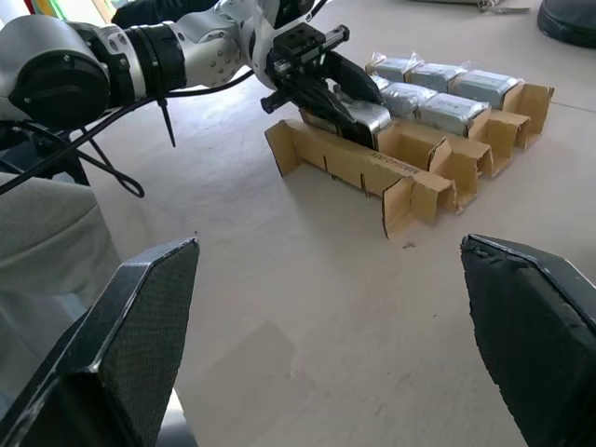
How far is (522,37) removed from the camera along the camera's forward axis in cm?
41.6

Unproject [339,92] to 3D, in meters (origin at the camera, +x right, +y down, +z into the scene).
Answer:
(0.041, -0.117, 0.330)

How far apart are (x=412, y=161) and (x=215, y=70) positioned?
207 millimetres

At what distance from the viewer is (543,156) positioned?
27.7 cm

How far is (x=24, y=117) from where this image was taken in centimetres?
28.1

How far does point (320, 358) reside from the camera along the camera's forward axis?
0.215 m

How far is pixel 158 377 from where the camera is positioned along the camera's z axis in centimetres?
7.3

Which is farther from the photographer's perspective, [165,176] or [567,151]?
[165,176]

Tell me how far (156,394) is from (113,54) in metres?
0.310

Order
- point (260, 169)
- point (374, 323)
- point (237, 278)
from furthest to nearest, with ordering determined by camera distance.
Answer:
point (260, 169) → point (237, 278) → point (374, 323)

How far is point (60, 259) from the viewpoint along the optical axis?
2.073ft

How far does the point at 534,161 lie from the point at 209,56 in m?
0.291

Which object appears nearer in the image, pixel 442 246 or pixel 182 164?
pixel 442 246

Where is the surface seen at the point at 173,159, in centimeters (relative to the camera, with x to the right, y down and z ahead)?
(-14.4, -7.5, 44.1)

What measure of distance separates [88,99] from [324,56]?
19.6cm

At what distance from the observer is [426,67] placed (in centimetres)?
33.9

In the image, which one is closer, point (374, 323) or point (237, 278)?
point (374, 323)

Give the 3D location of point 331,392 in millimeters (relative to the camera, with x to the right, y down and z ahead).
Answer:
(20, 93, 199)

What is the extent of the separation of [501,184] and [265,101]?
0.206 meters

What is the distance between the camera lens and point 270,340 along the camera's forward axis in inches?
9.19

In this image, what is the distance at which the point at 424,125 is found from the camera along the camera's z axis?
293mm

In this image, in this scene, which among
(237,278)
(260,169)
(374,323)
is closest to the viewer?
(374,323)

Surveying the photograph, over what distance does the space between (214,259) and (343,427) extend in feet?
0.538
